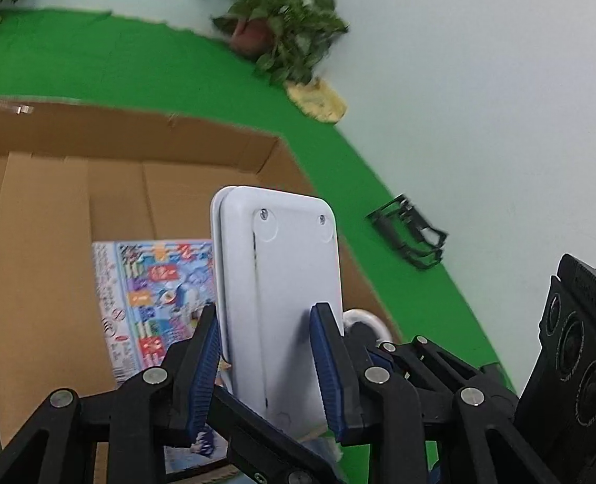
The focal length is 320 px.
Question: Estimate the distance between the camera and the open cardboard box @ (109, 127). In centimetres, please.
Answer: 29.5

Question: The colourful booklet @ (152, 285) is how far from the camera in centimetres?
Answer: 23.3

Question: Compare the depth of the spot at (469, 328) and the spot at (321, 302); which is closer to the camera?
Answer: spot at (321, 302)

Question: What depth does the camera see the spot at (391, 90) at in centimetres?
Answer: 70.6

Question: Could you estimate how far the spot at (278, 94) is from the camera in centimetres?
Answer: 77.1

Question: what is distance between the colourful booklet @ (152, 285) and the open cardboard box @ (109, 127)
In centimetres, please.
Answer: 19.4

Question: Looking at this photo, is the spot at (433, 252) or the spot at (293, 263) farther from where the picture was taken?
Answer: spot at (433, 252)

